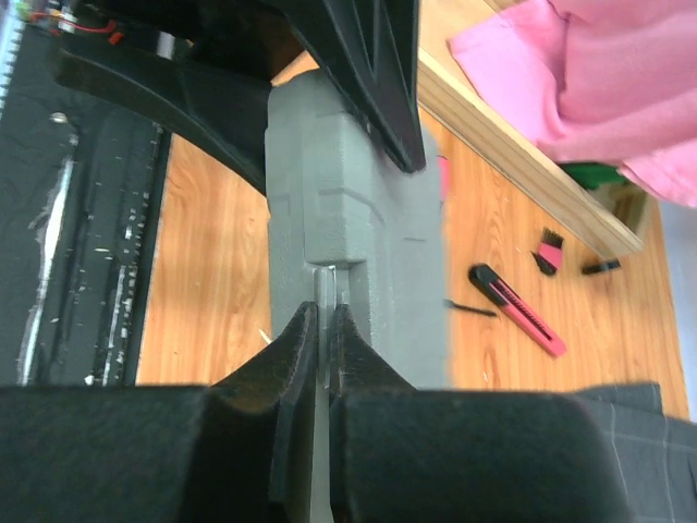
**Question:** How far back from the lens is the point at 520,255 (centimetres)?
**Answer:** About 52.7 cm

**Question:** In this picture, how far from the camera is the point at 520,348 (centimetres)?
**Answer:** About 49.7 cm

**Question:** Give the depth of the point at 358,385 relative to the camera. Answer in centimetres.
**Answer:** About 8.0 cm

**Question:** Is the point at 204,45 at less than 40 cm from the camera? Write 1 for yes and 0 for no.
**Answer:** 1

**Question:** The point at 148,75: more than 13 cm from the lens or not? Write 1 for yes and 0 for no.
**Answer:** 1

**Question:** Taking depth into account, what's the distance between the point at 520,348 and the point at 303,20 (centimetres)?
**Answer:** About 46.2 cm

